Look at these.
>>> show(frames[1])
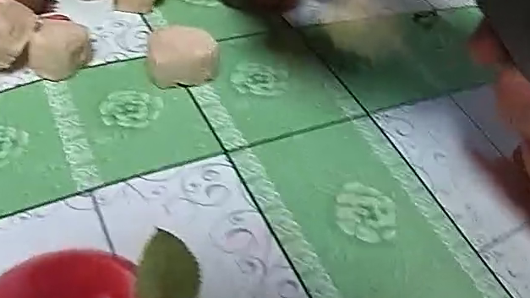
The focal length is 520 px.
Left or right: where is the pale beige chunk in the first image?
left
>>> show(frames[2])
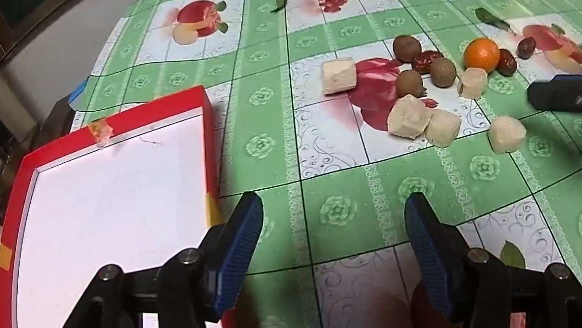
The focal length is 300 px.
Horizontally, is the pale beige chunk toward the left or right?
right
